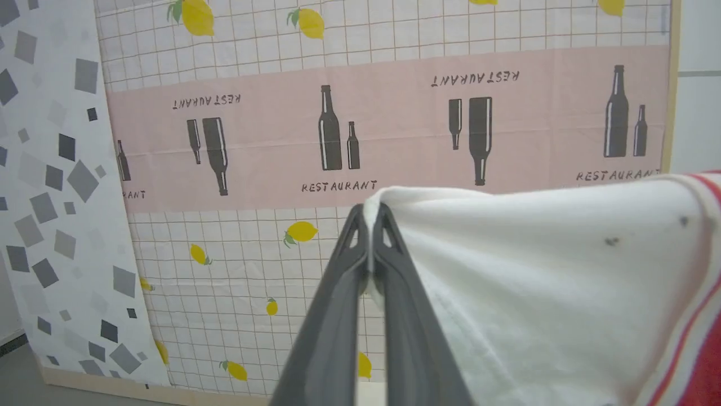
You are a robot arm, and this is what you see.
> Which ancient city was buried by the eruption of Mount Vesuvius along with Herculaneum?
Pompeii
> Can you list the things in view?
Gripper fingers, a striped cloth, patterned backdrop sheets
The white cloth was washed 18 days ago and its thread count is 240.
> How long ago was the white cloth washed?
18 days ago
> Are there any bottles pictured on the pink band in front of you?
Yes, dark bottles are printed on it
> How far away does the surface at (623, 158) sit from the point where this was shot in cm?
It's roughly 55.3cm from the lens.
> Give me the depth of the surface at (81, 373). In cm, please.
Close to 85.0cm.
> Tell me if the surface at (272, 75) is beyond 30cm from the camera. Answer yes or no.
yes
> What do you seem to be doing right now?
I seem to be gripping and lifting a piece of fabric.
